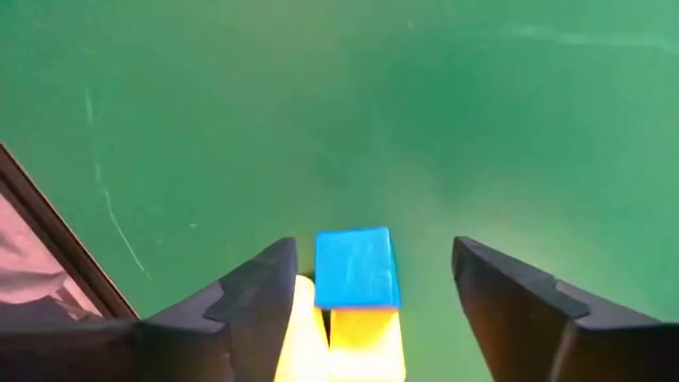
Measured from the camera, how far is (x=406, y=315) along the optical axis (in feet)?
0.531

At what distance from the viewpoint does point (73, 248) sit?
180 millimetres

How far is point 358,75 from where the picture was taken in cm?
12.1

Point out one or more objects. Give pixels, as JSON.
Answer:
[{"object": "blue block", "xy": [357, 268]}]

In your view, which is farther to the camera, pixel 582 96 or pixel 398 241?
pixel 398 241

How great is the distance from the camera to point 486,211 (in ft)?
0.437

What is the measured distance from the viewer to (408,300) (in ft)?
0.518

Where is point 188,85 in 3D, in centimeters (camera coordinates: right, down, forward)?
(-6.1, -4.2, 13.4)

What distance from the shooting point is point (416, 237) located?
0.143 metres

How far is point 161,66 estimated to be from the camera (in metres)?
0.133

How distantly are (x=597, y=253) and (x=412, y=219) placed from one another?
0.071 m

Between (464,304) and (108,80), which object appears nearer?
(464,304)

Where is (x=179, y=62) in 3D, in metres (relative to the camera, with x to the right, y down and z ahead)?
(-0.063, -0.050, 0.131)

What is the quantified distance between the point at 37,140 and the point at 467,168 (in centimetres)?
18.9

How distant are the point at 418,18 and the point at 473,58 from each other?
22 mm

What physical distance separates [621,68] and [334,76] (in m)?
0.090

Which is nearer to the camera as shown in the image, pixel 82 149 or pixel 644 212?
pixel 644 212

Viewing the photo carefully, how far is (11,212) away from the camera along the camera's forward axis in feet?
0.564
